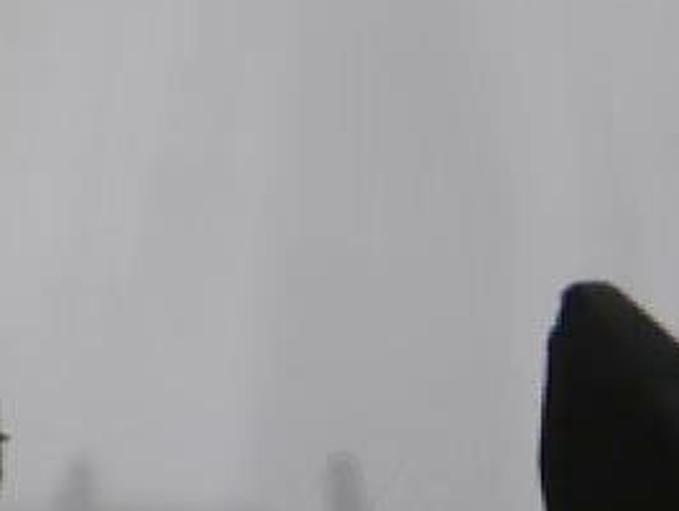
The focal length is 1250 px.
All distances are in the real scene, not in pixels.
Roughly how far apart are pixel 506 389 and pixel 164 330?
85 mm

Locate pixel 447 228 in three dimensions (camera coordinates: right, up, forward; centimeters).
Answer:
(2.9, 0.7, 33.5)

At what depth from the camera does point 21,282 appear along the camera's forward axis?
0.314 meters

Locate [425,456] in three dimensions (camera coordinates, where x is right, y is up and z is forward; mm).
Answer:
(20, -47, 303)

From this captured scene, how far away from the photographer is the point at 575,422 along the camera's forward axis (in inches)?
4.51

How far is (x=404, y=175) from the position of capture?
342 millimetres

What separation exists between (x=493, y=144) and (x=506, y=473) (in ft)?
0.312

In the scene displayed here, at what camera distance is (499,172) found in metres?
0.346

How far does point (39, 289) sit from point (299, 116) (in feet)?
0.285

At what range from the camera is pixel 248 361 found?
31.0 centimetres

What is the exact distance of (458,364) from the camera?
1.035 feet

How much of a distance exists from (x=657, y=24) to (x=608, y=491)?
0.971 ft

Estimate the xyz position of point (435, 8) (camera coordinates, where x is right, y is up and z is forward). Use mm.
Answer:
(29, 74, 374)

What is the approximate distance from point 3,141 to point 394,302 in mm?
114

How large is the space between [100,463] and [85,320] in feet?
0.121

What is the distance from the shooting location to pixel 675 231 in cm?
34.3

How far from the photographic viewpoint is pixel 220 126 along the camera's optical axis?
0.344 meters

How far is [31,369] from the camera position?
30.3 cm
